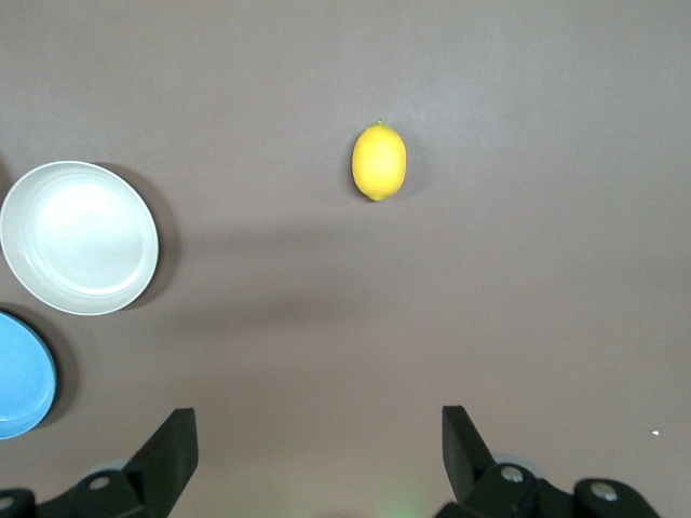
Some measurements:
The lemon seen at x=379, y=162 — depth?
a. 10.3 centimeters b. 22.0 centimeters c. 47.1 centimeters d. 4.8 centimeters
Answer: c
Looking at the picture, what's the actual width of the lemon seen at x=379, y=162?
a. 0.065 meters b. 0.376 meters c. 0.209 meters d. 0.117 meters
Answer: a
